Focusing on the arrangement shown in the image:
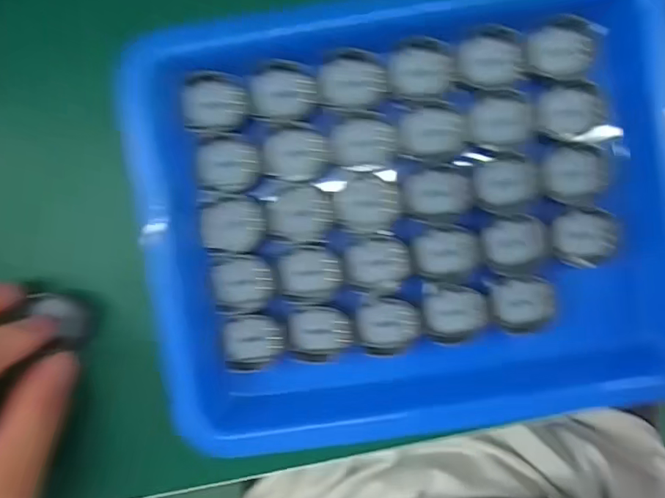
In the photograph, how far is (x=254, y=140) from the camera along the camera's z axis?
0.220 metres

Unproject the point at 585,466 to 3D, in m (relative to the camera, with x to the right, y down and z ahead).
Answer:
(0.165, 0.142, 0.313)

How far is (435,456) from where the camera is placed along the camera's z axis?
1.062 feet

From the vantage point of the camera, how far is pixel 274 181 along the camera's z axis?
0.731 feet

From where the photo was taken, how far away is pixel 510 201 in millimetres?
208

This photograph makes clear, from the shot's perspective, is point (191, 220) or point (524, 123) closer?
point (524, 123)

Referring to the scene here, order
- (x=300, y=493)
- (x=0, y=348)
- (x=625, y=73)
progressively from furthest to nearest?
(x=300, y=493) > (x=0, y=348) > (x=625, y=73)

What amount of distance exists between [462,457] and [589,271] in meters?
0.174

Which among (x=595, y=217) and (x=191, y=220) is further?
(x=191, y=220)

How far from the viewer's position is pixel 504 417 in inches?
8.76

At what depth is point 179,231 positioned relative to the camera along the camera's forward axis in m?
0.221

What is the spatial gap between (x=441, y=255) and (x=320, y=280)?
0.054 metres

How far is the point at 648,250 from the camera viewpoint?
0.190 meters

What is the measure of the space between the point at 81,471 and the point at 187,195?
137mm

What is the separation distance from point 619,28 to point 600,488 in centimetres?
27.9

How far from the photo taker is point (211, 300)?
228 mm

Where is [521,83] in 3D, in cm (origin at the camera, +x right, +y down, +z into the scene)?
(8.0, -7.1, 20.1)

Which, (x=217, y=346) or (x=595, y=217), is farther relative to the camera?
(x=217, y=346)

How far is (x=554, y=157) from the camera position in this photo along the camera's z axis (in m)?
0.202

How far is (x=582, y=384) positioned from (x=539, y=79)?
13.4 cm

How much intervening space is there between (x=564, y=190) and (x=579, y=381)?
85mm

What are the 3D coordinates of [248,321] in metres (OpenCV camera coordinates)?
(-0.035, 0.031, 0.230)

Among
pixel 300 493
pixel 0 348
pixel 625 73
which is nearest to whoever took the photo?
pixel 625 73
